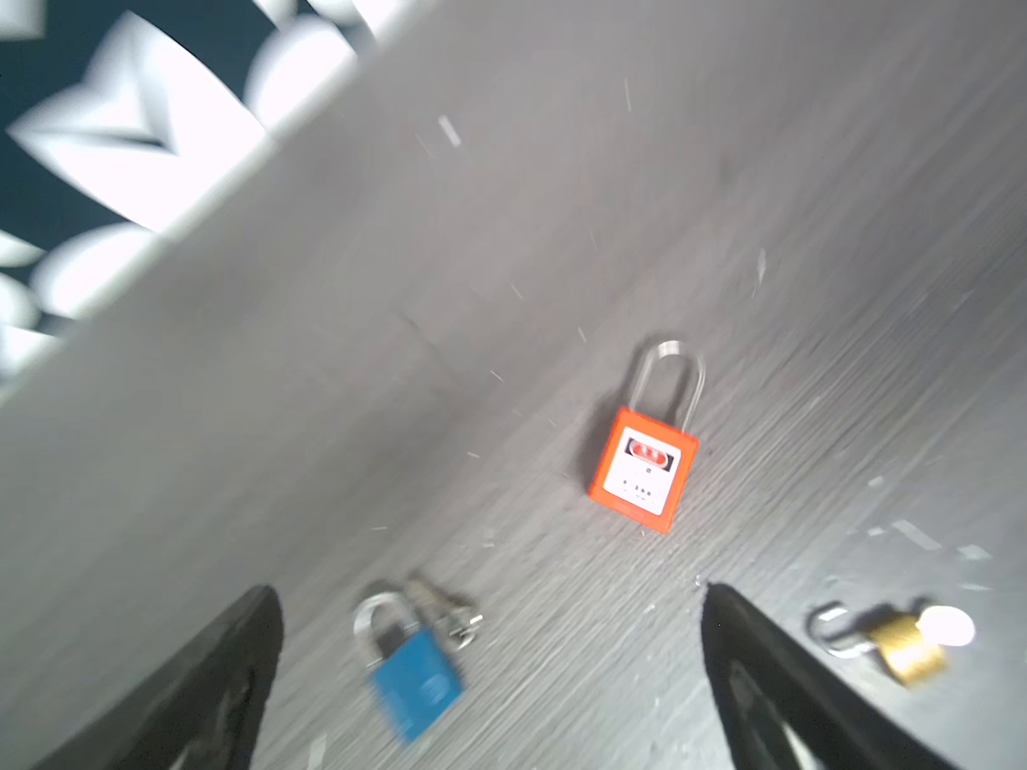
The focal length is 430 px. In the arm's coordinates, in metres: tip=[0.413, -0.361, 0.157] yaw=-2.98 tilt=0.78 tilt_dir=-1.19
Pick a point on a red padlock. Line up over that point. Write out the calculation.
Red padlock: pixel (647, 461)
Where the gripper would land: (539, 552)
Error right in the picture ≈ 0.056 m
Error up in the picture ≈ 0.041 m
Picture right, in the arm's axes = (cos(yaw), sin(yaw)) = (cos(-2.98), sin(-2.98)) = (-0.987, -0.161)
Picture up, in the arm's axes = (-sin(yaw), cos(yaw)) = (0.161, -0.987)
Move = error right · picture right + error up · picture up = 0.056 · (-0.987, -0.161) + 0.041 · (0.161, -0.987) = (-0.049, -0.049) m
Target = tip + move = (0.413, -0.361) + (-0.049, -0.049) = (0.364, -0.410) m
Length of the move = √((-0.049)² + (-0.049)²) = 0.069 m
Lined up before the move (within 0.02 m)? 0.069 ≥ 0.02, so no
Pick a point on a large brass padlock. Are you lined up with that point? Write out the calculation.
Large brass padlock: pixel (908, 640)
Where the gripper would land: (539, 552)
Error right in the picture ≈ 0.156 m
Error up in the picture ≈ -0.032 m
Picture right, in the arm's axes = (cos(yaw), sin(yaw)) = (cos(-2.98), sin(-2.98)) = (-0.987, -0.161)
Picture up, in the arm's axes = (-sin(yaw), cos(yaw)) = (0.161, -0.987)
Move = error right · picture right + error up · picture up = 0.156 · (-0.987, -0.161) + (-0.032) · (0.161, -0.987) = (-0.159, 0.006) m
Target = tip + move = (0.413, -0.361) + (-0.159, 0.006) = (0.254, -0.355) m
Length of the move = √((-0.159)² + 0.006²) = 0.159 m
Lined up (within 0.02 m)? 0.159 ≥ 0.02, so no
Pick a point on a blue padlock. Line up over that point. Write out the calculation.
Blue padlock: pixel (416, 680)
Where the gripper would land: (539, 552)
Error right in the picture ≈ -0.062 m
Error up in the picture ≈ -0.055 m
Picture right, in the arm's axes = (cos(yaw), sin(yaw)) = (cos(-2.98), sin(-2.98)) = (-0.987, -0.161)
Picture up, in the arm's axes = (-sin(yaw), cos(yaw)) = (0.161, -0.987)
Move = error right · picture right + error up · picture up = -0.062 · (-0.987, -0.161) + (-0.055) · (0.161, -0.987) = (0.052, 0.064) m
Target = tip + move = (0.413, -0.361) + (0.052, 0.064) = (0.465, -0.297) m
Length of the move = √(0.052² + 0.064²) = 0.082 m
Lined up before the move (within 0.02 m)? 0.082 ≥ 0.02, so no
